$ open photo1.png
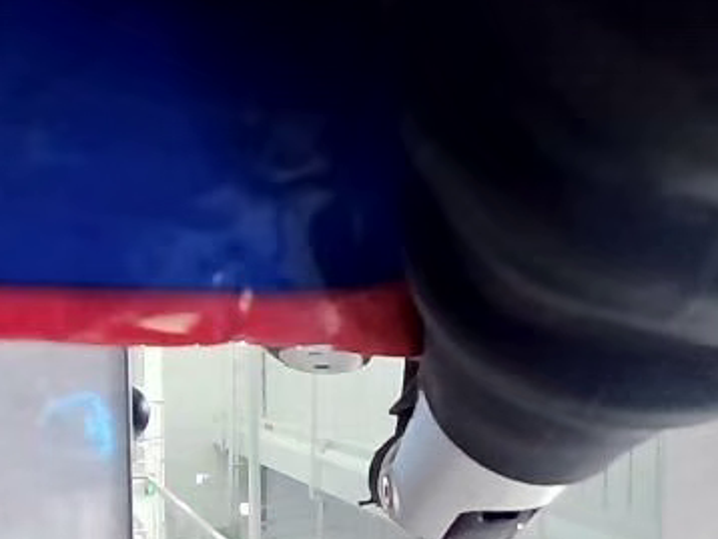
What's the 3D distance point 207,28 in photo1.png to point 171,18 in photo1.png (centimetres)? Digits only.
0.6

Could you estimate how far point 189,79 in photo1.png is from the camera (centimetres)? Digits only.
12.4

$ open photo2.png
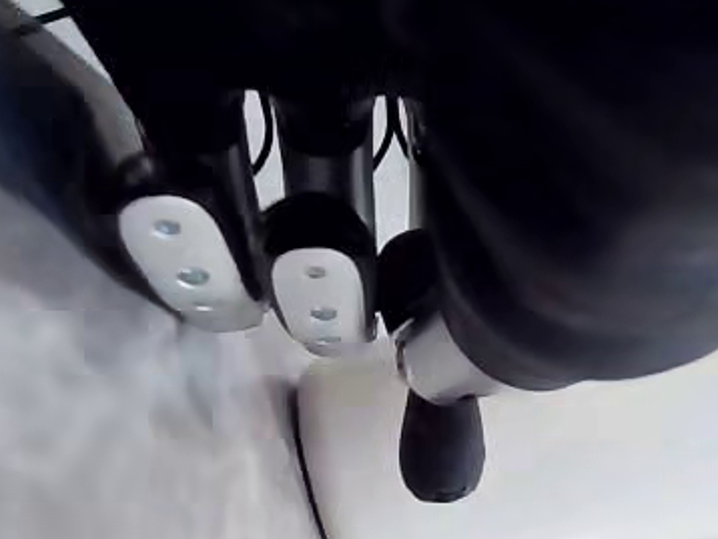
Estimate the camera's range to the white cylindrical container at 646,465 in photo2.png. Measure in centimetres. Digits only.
15.4

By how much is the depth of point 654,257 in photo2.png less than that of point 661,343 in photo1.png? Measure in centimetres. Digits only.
3.1

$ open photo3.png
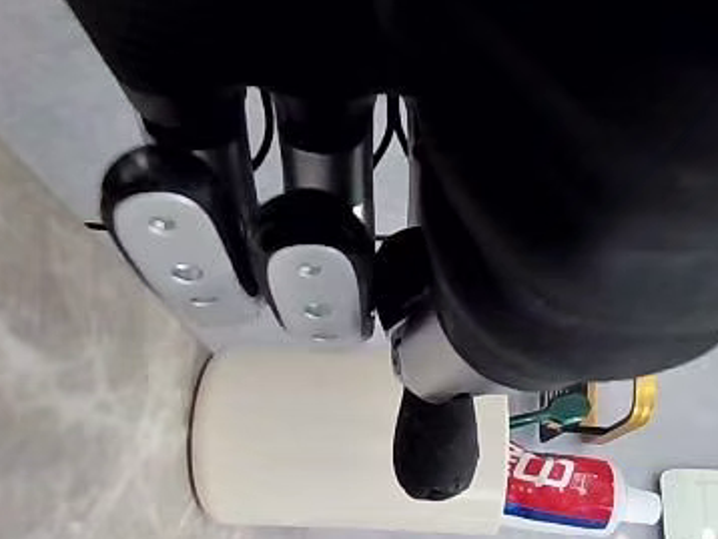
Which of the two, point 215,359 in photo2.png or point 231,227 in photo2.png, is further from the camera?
point 215,359 in photo2.png

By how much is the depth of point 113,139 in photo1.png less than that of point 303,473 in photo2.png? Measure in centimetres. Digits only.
4.0

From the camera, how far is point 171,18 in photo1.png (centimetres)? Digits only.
12.3

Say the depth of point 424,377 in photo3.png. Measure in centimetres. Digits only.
11.1

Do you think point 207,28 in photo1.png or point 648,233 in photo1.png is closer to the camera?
point 648,233 in photo1.png

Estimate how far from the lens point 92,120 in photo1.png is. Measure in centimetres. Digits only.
12.0

